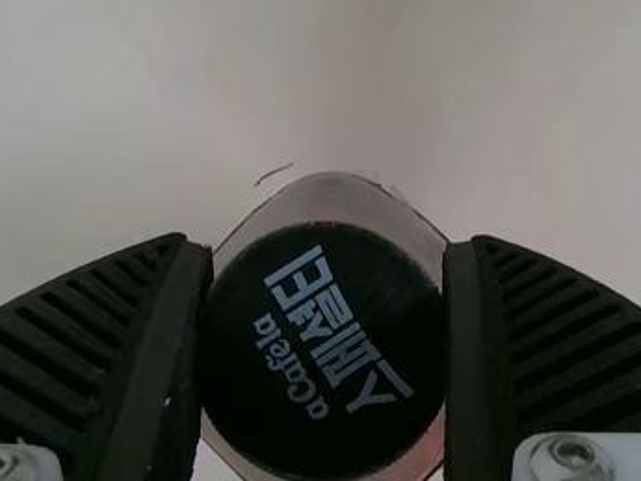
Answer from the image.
| closer to viewer the spot at (75, 86) vs the spot at (530, 351) | The spot at (530, 351). |
| camera range to the spot at (21, 190) | 344 millimeters. |
| depth at the spot at (524, 32) | 351 millimeters. |
| the spot at (519, 197)/the spot at (469, 320) farther from lens | The spot at (519, 197). |
| est. distance the spot at (524, 32) to the spot at (519, 197) | 85 millimeters. |
| the spot at (65, 298) camera distance | 108 millimeters. |
